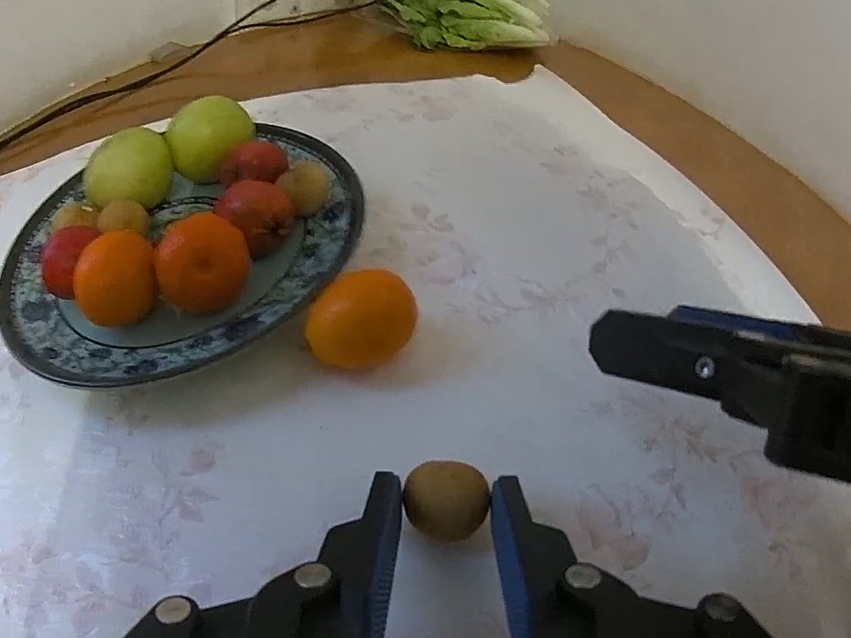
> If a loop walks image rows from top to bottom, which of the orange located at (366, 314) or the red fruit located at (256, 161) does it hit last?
the orange
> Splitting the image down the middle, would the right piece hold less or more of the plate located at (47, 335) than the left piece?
less
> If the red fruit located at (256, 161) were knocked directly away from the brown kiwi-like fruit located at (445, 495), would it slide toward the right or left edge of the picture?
left
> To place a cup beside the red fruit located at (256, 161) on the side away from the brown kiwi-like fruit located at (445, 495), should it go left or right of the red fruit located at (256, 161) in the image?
left
